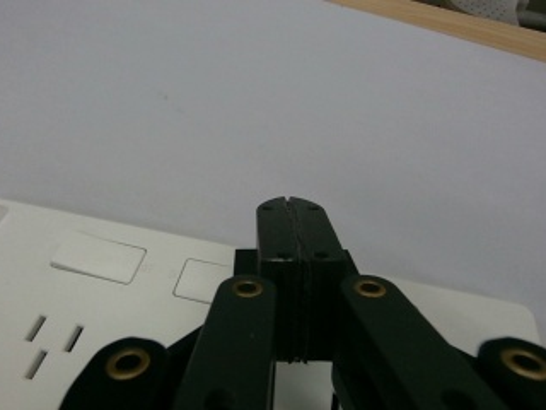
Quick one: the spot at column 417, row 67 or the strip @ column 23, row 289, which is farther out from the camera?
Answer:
In this photo, of the strip @ column 23, row 289 and the spot at column 417, row 67, the more distant one is the spot at column 417, row 67.
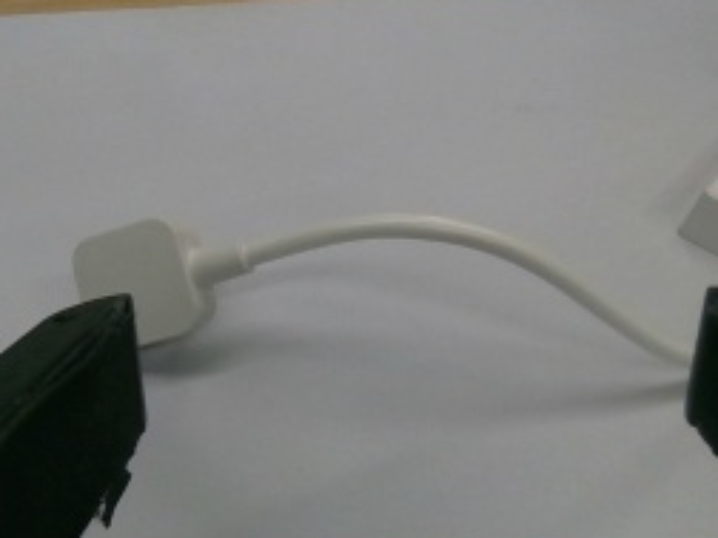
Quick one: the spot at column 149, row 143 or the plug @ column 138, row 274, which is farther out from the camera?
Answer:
In this photo, of the plug @ column 138, row 274 and the spot at column 149, row 143, the more distant one is the spot at column 149, row 143.
